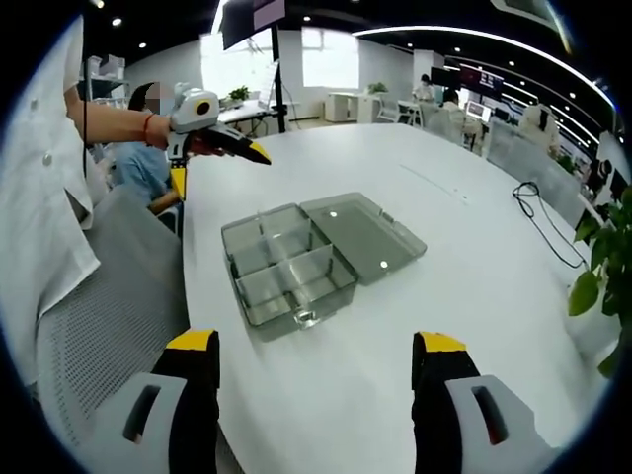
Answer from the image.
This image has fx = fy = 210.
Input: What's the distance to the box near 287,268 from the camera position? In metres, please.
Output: 0.221
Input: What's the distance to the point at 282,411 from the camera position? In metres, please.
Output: 0.145
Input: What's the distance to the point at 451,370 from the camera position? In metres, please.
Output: 0.084
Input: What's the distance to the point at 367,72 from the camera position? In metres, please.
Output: 4.048
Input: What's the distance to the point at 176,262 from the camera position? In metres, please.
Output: 0.290
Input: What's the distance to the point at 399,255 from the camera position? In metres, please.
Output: 0.255
